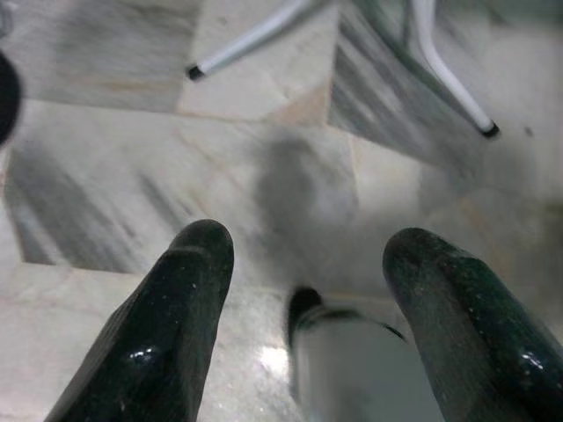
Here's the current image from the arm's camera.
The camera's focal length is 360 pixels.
Say the depth of point column 406, row 288. In cm, please. Number only. 9.0
Give the depth of point column 35, row 346 relative to the camera. In cm, please. Number only. 61.0
Can you tell how far point column 3, row 150 is from the camera? In cm, please. Number only. 67.1
